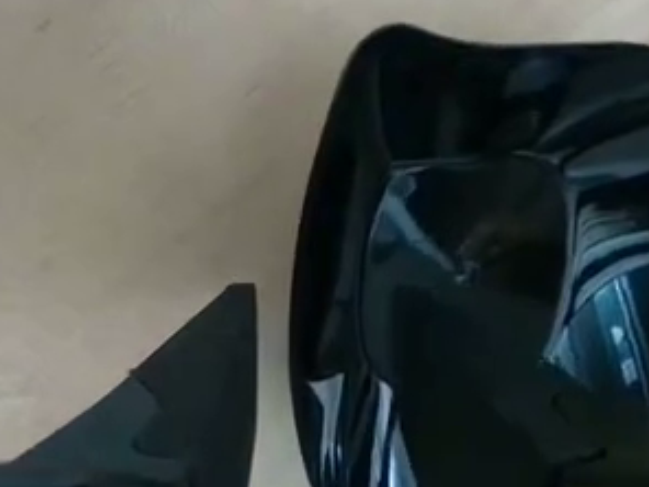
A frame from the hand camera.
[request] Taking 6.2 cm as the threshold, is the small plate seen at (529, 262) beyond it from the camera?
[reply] yes
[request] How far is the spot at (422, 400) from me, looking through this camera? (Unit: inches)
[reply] That's 3.6 in.
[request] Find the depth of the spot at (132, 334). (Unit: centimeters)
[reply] Its depth is about 12.5 cm.
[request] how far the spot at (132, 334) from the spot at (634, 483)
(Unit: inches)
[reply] Roughly 3.6 in in a straight line.
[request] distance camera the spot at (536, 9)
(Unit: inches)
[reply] It's roughly 5.2 in from the lens.
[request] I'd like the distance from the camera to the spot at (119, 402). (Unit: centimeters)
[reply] Estimated at 6.7 cm.
